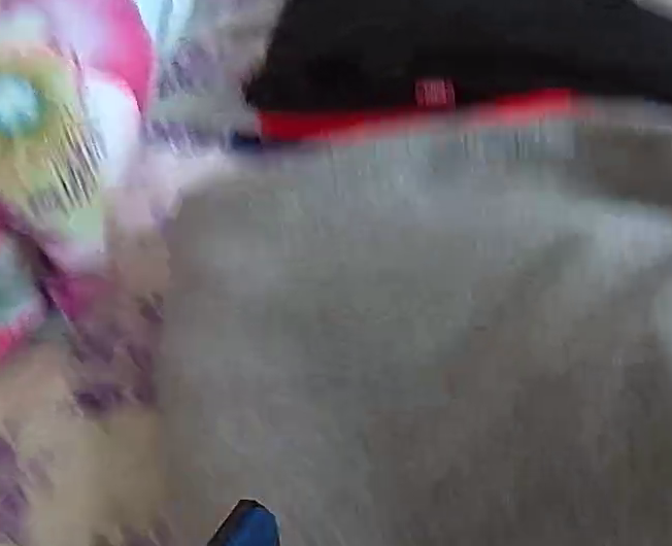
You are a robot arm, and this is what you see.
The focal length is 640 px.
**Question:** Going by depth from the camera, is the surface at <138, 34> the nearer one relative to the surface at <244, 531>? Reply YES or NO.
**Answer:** NO

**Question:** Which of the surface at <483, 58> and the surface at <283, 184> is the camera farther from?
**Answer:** surface at <483, 58>

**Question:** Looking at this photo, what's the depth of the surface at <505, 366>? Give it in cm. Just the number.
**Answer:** 15.5

